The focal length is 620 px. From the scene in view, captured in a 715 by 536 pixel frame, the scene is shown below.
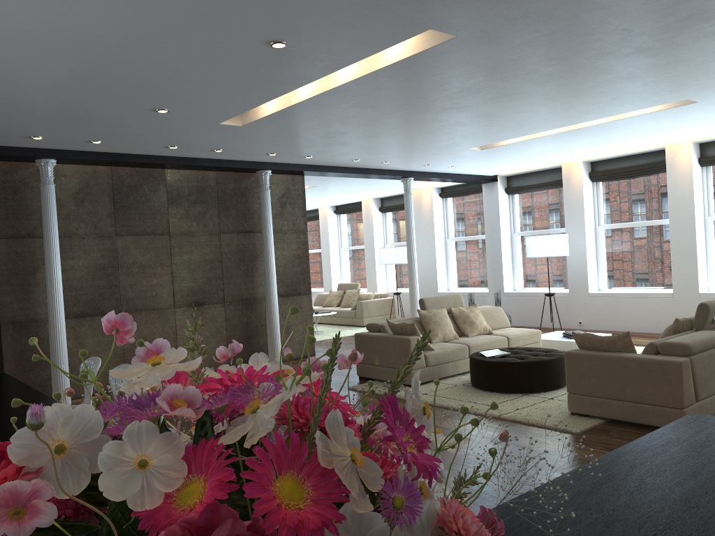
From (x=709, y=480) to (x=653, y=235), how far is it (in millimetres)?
9836

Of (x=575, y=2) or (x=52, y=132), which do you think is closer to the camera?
(x=575, y=2)

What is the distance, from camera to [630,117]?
7.35 m

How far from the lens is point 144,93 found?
515 cm

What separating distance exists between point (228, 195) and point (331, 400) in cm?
874

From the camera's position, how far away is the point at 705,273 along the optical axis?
31.8ft

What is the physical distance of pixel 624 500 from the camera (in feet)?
4.59

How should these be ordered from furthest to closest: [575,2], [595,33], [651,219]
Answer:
1. [651,219]
2. [595,33]
3. [575,2]

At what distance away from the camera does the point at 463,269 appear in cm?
1359

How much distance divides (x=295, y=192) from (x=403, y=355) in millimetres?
3765

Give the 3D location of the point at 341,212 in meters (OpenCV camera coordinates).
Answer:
(-0.42, -1.49, 16.62)

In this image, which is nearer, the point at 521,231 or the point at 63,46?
the point at 63,46

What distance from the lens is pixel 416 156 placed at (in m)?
9.29

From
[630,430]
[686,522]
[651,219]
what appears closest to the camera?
[686,522]

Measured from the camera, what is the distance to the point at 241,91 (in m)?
5.26

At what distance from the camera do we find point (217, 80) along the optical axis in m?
4.91

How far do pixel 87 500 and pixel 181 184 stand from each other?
8463mm

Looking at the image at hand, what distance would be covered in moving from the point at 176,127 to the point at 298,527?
257 inches

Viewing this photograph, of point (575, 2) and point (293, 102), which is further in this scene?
point (293, 102)

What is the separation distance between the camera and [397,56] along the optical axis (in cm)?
470

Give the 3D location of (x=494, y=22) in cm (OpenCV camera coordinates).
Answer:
(89, -159, 402)

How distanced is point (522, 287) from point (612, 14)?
8826 millimetres

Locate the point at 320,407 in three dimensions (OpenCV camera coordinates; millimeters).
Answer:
(-24, 92, 408)
